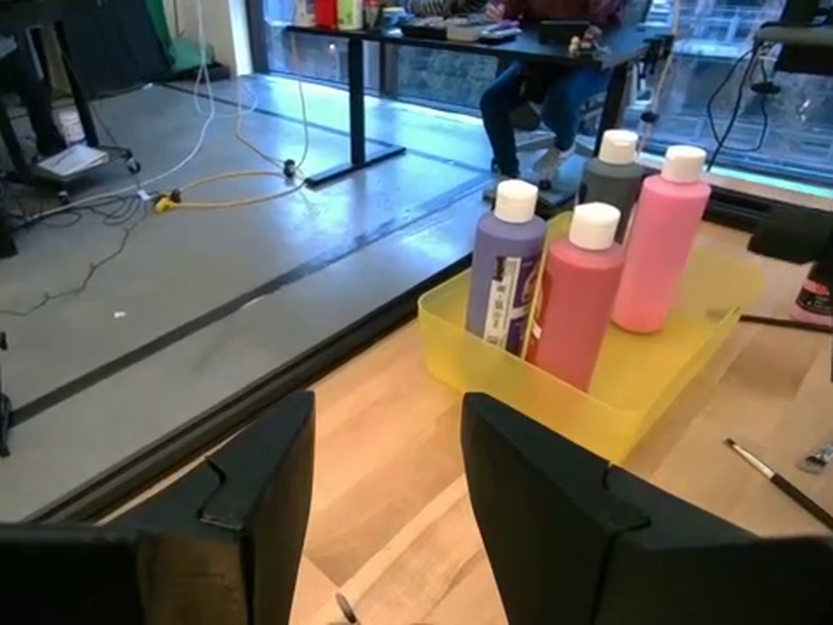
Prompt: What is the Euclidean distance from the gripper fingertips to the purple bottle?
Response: Roughly 31.7 cm.

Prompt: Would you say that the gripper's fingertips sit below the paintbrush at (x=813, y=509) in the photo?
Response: No.

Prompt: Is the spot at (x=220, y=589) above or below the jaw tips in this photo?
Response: Below.

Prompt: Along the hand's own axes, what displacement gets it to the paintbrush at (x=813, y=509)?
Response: 29.5 cm right, then 18.1 cm down, then 19.7 cm forward.

